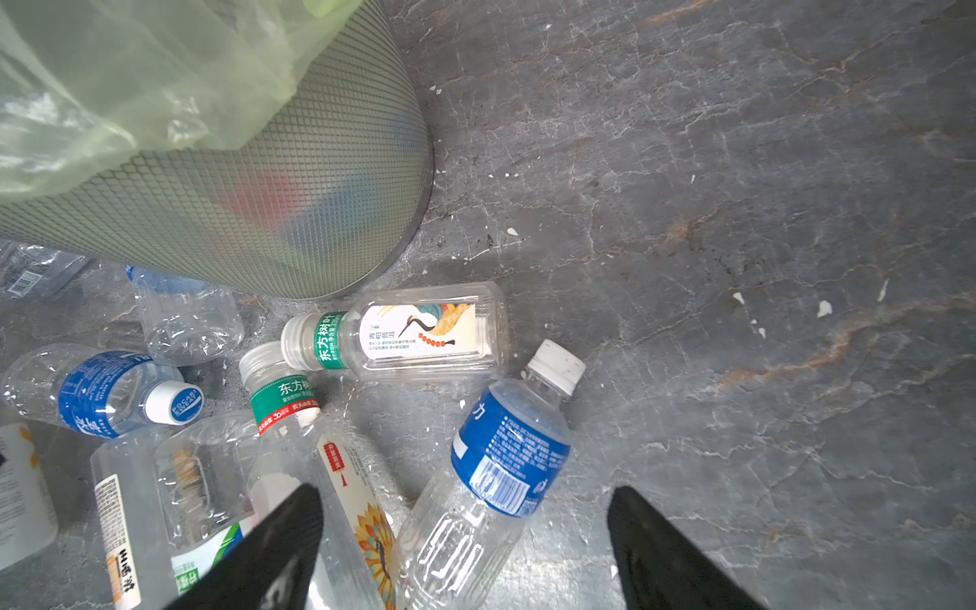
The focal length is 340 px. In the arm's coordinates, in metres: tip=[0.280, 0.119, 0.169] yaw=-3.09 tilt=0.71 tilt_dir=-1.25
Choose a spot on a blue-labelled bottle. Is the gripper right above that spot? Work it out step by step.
Blue-labelled bottle: pixel (507, 453)
Where the gripper would land: (502, 443)
Gap right in the picture ≈ 0.002 m
Gap up in the picture ≈ -0.004 m
Picture right, in the arm's axes = (cos(yaw), sin(yaw)) = (cos(-3.09), sin(-3.09)) = (-0.999, -0.052)
Picture up, in the arm's axes = (-sin(yaw), cos(yaw)) = (0.052, -0.999)
Move = gap right · picture right + gap up · picture up = 0.002 · (-0.999, -0.052) + (-0.004) · (0.052, -0.999) = (-0.002, 0.004) m
New position = tip + move = (0.280, 0.119) + (-0.002, 0.004) = (0.278, 0.123) m
Distance to move = √((-0.002)² + 0.004²) = 0.004 m
Lined up (within 0.02 m)? 0.004 < 0.02, so yes
